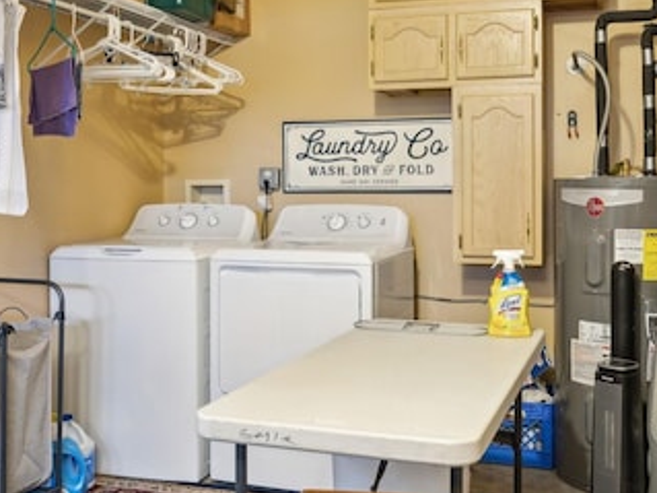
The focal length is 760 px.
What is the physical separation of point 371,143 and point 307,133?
35 cm

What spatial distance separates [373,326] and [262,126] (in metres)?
1.84

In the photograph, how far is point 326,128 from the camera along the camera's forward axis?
3866 mm

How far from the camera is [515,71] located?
324 centimetres

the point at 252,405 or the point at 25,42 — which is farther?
the point at 25,42

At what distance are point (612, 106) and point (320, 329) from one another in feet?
5.54

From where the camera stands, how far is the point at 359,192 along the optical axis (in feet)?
12.6

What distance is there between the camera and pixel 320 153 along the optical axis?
12.7 feet

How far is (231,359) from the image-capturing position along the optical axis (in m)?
3.21

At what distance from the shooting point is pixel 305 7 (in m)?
3.87

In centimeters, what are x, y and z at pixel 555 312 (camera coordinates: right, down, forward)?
(104, 30, 344)

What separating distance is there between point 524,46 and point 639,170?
0.78 meters

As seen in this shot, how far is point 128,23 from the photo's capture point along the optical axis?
3.20 m

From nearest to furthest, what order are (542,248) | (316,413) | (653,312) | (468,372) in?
(316,413), (468,372), (653,312), (542,248)

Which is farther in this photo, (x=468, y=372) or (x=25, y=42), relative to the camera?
(x=25, y=42)

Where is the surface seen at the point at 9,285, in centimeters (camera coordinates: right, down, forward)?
(-127, 15, 318)

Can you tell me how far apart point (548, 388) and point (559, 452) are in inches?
12.2

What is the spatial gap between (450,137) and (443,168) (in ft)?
0.50

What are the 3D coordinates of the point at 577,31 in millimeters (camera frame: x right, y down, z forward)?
(1170, -1004, 3439)

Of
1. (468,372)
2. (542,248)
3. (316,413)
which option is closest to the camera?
(316,413)

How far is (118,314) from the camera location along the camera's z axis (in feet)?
10.7

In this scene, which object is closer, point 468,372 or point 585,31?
point 468,372

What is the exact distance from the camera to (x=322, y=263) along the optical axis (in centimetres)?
307
